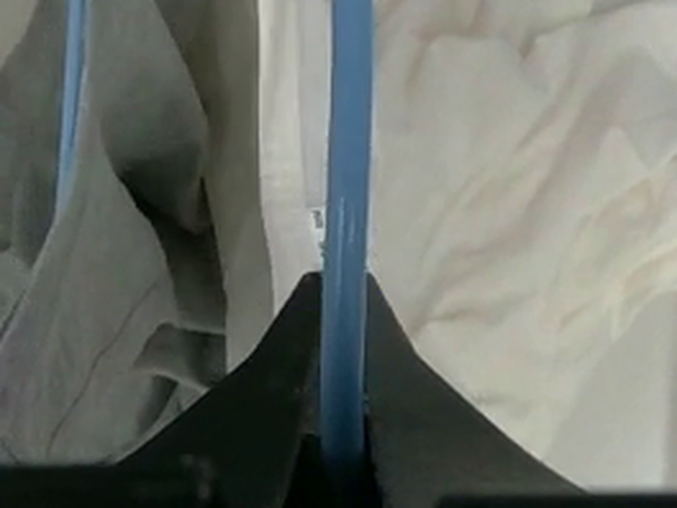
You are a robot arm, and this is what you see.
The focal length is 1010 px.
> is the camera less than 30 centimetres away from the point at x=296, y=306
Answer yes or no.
yes
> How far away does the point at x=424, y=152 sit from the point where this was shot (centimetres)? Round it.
Estimated at 53 centimetres.
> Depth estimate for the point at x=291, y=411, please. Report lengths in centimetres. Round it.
Close to 9 centimetres.
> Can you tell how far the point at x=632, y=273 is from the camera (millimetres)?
The depth is 522 millimetres.
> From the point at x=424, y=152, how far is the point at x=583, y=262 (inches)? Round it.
Around 4 inches, point to point.
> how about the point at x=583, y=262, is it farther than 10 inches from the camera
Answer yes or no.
yes
